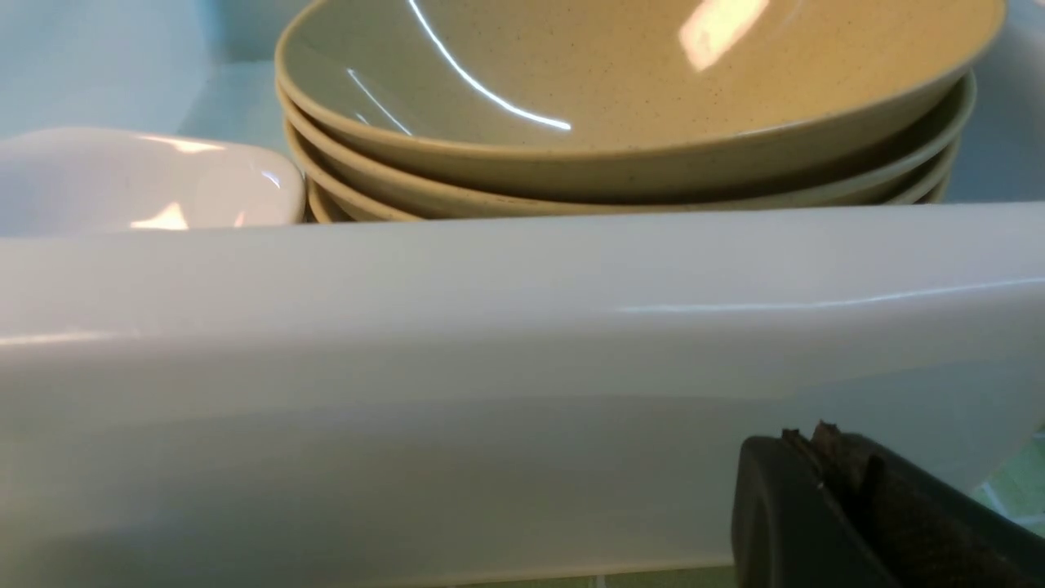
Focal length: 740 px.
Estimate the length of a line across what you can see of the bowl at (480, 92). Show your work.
Physical span ≈ 16.6 cm
Edges: (294, 101), (937, 101)
Apparent span = 937 − 294 = 643 px
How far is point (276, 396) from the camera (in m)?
0.126
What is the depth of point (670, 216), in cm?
13.7
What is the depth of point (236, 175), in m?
0.267
